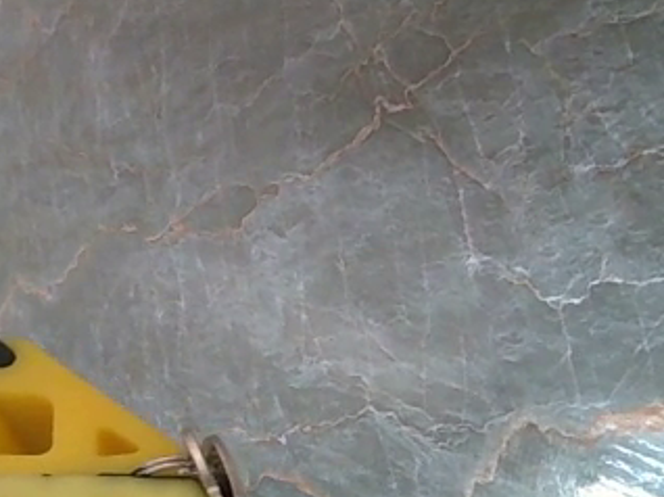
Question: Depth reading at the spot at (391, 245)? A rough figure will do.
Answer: 239 mm.

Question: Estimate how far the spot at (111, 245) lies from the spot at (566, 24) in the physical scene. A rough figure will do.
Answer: 249 mm.

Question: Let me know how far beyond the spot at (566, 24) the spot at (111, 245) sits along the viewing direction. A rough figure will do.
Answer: 187 mm.

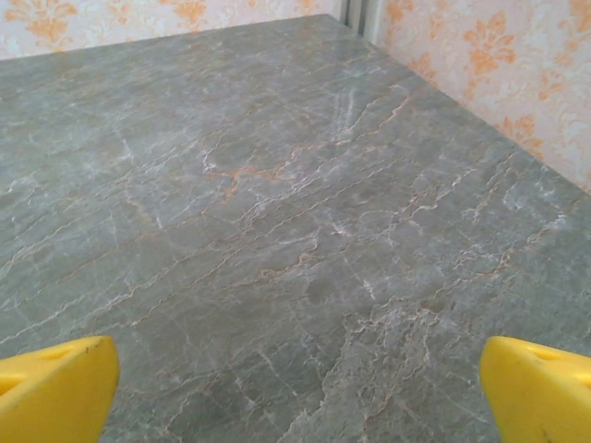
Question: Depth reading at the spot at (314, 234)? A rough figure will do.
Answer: 210 mm.

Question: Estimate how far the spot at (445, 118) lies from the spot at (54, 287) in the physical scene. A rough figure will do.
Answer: 298 mm.

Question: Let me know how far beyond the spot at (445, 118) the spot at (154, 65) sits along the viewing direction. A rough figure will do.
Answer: 55 mm.

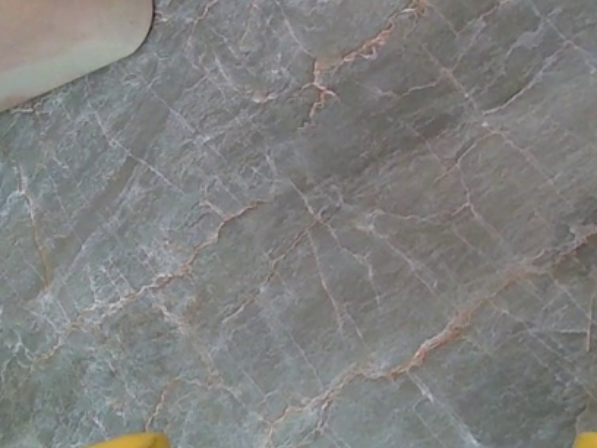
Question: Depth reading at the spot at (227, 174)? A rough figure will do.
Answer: 155 mm.

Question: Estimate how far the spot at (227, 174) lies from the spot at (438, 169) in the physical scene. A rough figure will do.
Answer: 57 mm.

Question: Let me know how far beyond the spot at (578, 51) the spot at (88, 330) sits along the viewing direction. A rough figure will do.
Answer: 67 mm.

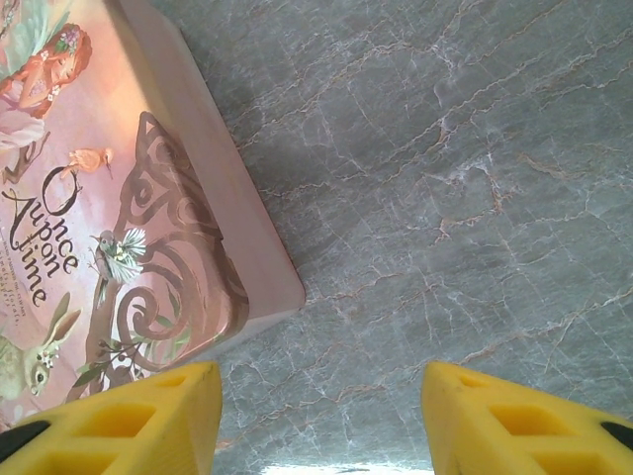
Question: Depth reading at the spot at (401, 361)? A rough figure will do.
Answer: 215 mm.

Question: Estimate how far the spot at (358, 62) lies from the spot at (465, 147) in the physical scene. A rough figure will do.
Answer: 85 mm.

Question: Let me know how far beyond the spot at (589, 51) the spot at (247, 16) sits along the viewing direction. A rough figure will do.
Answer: 77 mm.

